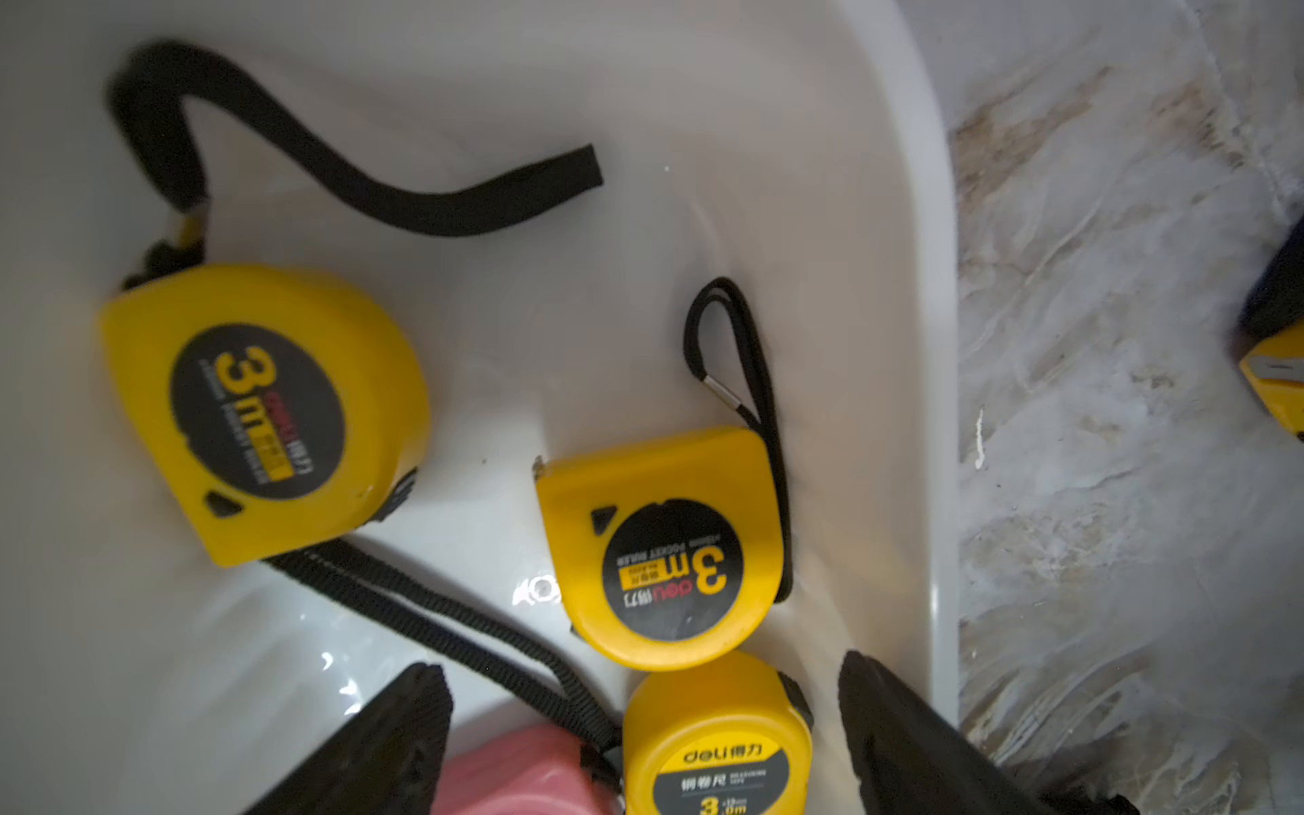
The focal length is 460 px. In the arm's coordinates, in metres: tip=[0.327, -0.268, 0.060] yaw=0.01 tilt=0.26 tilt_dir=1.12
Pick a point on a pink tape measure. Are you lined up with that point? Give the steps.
Pink tape measure: at (521, 773)
Spot straight below the gripper: (636, 626)
Offset right in the image ≈ -0.034 m
Offset up in the image ≈ -0.055 m
Image right, in the arm's axes = (cos(yaw), sin(yaw)) = (cos(0.01), sin(0.01)) = (1.000, 0.010)
Image up, in the arm's axes = (-sin(yaw), cos(yaw)) = (-0.010, 1.000)
Move = offset right × image right + offset up × image up = -0.034 × (1.000, 0.010) + (-0.055) × (-0.010, 1.000) = (-0.033, -0.055) m
New position = tip + move = (0.327, -0.268) + (-0.033, -0.055) = (0.294, -0.323) m
Length of the move = √((-0.033)² + (-0.055)²) = 0.064 m
Lined up (within 0.02 m)? 0.064 ≥ 0.02, so no
